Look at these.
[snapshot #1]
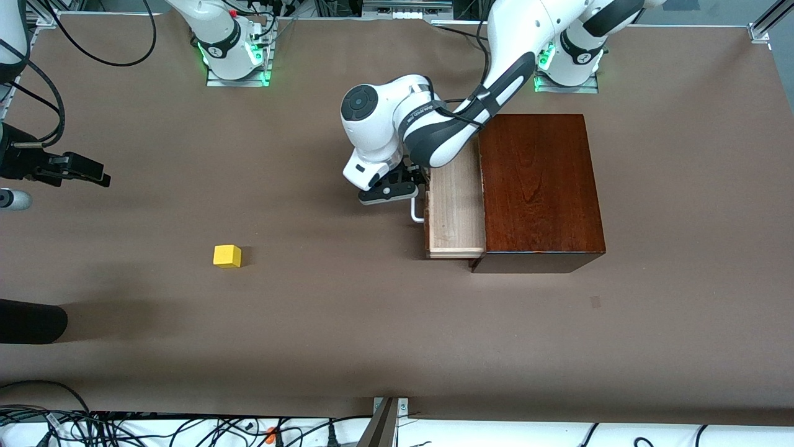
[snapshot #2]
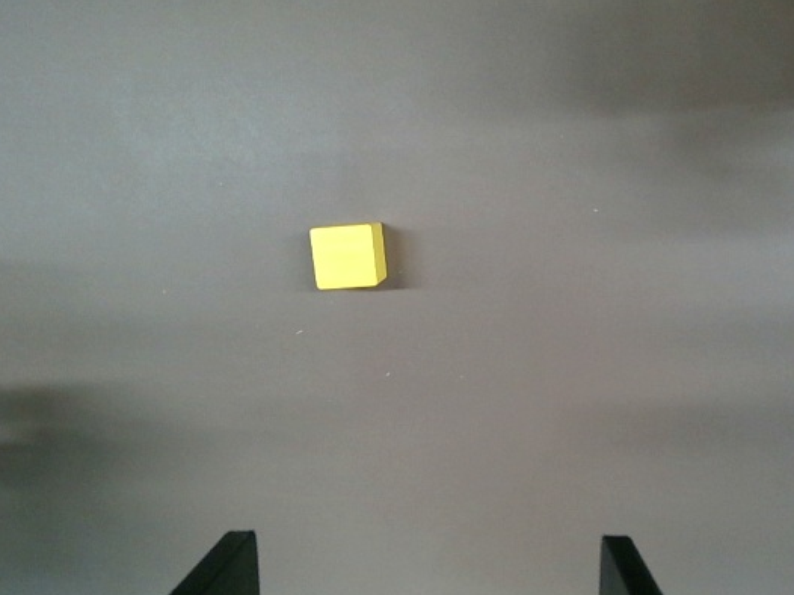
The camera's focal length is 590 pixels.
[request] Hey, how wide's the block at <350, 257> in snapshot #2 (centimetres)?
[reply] 5.5
